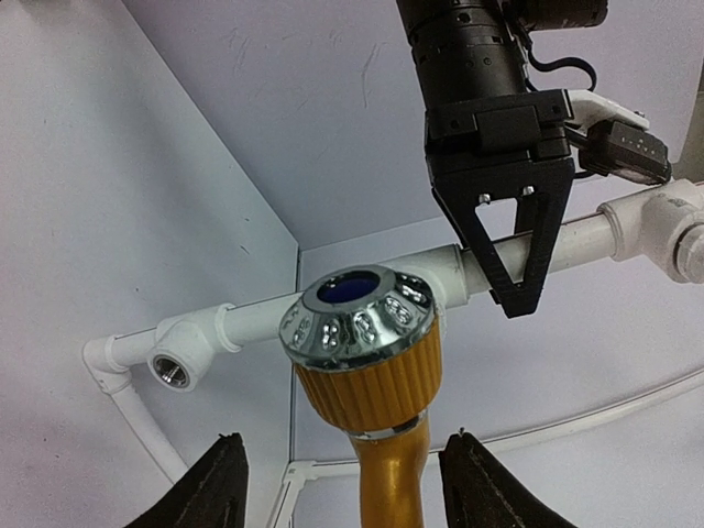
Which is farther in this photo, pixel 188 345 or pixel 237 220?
pixel 237 220

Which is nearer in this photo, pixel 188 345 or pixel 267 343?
pixel 188 345

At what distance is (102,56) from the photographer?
36.1 cm

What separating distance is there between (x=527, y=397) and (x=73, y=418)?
62.0 cm

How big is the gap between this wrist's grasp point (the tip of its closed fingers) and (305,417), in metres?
0.610

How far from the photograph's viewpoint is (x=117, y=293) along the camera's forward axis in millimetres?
345

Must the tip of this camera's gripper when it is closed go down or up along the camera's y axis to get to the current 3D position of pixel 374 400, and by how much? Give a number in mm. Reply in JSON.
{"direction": "up", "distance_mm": 22}

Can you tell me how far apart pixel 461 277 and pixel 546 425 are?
1.618 ft

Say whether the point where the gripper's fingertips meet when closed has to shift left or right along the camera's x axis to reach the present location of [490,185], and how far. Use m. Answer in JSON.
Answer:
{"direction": "right", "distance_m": 0.062}

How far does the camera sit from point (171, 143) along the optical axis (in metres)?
0.484

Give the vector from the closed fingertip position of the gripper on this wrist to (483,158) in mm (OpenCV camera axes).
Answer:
(59, -98, 62)

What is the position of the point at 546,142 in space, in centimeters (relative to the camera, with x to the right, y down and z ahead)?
(9.0, -5.4, 14.7)

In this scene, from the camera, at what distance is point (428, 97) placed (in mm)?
184

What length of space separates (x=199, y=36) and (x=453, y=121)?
0.514 m

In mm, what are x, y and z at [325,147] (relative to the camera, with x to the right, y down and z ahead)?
(-35, -213, 670)

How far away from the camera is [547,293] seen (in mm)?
637

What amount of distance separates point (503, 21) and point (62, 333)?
401 millimetres

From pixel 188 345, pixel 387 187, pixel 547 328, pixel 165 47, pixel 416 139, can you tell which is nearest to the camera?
pixel 188 345

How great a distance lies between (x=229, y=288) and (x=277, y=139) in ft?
0.927

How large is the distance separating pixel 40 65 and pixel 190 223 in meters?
0.294

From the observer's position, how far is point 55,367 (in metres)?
0.253

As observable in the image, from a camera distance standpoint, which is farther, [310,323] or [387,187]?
[387,187]

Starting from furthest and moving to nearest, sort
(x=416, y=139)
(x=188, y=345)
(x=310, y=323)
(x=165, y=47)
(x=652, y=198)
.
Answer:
(x=416, y=139) → (x=165, y=47) → (x=188, y=345) → (x=652, y=198) → (x=310, y=323)

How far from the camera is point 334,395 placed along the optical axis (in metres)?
0.080

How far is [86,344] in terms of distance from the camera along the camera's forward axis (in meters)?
0.291

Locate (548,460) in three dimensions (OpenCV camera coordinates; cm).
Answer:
(31.9, 30.6, 48.1)

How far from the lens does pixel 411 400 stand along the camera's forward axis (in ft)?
0.265
